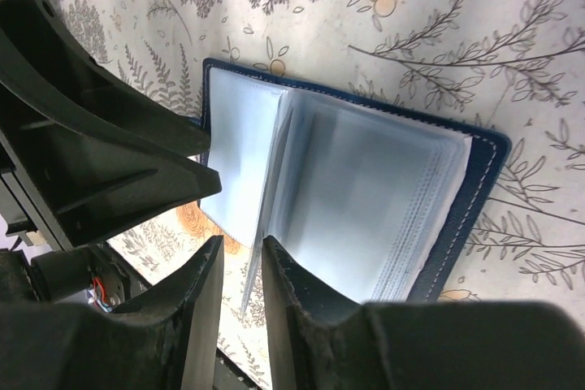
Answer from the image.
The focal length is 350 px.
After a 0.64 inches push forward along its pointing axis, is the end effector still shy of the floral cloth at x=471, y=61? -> yes
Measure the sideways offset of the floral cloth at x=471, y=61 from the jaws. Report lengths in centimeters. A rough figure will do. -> 8 to the right
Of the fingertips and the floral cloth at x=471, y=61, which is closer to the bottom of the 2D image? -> the fingertips
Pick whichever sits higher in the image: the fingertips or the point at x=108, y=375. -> the fingertips
